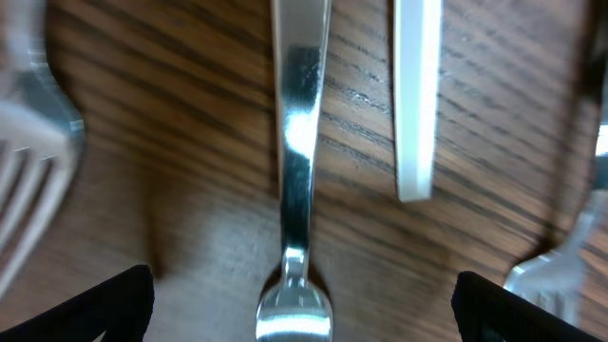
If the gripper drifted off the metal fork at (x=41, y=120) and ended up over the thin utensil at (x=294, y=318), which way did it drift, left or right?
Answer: right
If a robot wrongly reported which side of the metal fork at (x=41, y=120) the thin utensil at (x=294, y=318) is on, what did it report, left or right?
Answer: left
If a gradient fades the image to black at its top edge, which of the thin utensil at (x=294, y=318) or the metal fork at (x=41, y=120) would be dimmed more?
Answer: the metal fork
